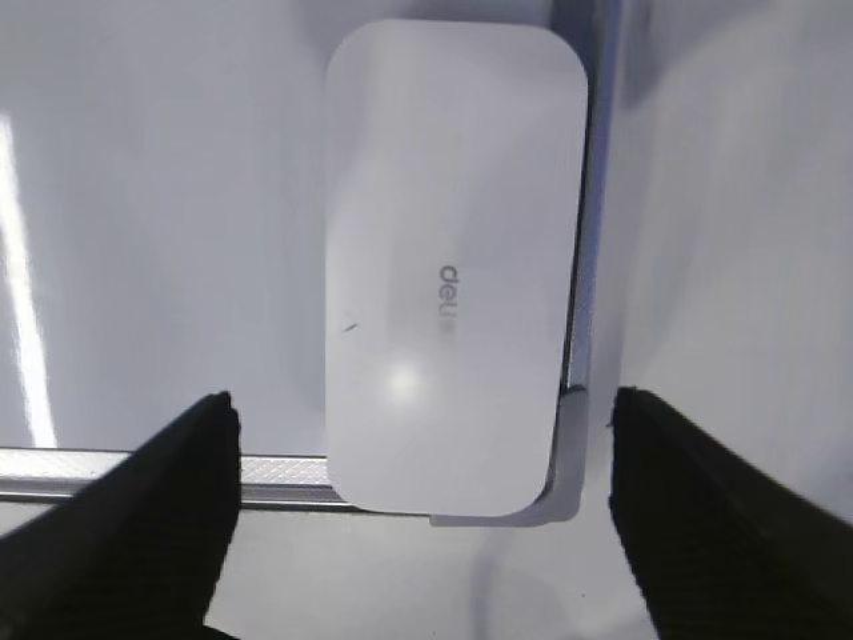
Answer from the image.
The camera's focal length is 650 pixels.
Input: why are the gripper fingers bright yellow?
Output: they aren't, they're black.
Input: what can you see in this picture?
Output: a white rounded rectangular object with a deli logo lies on the corner of a glossy board with a metal frame, between two dark gripper fingers.
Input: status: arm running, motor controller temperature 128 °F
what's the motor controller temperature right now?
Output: 128 °F
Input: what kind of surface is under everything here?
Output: it's a glossy, pale board with a metallic frame, on a light surface.
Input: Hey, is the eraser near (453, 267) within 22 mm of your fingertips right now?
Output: Nope.
